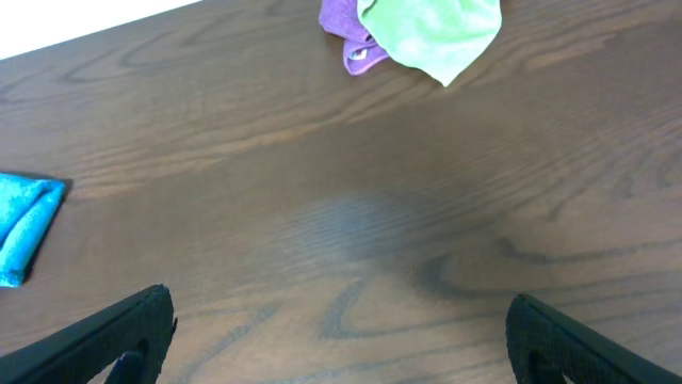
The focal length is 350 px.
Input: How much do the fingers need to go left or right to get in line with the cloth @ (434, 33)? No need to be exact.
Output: 114 mm to the right
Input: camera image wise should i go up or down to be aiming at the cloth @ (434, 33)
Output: Up
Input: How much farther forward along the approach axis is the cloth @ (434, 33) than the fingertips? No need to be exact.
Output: 390 mm
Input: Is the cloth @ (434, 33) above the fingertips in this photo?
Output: Yes
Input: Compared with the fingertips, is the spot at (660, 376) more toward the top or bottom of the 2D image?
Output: Bottom
